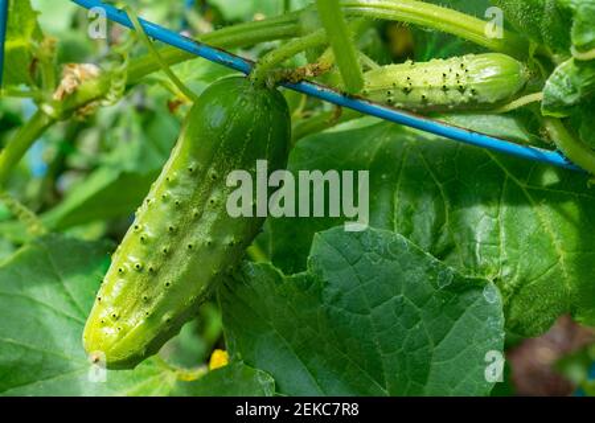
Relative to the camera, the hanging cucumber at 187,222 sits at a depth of 506 mm.
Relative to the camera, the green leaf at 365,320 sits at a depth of 509 mm.
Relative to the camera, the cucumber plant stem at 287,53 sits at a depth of 505 mm.
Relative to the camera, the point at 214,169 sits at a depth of 504 mm.
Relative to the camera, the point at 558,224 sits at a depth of 538 mm.
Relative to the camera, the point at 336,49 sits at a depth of 498 mm.
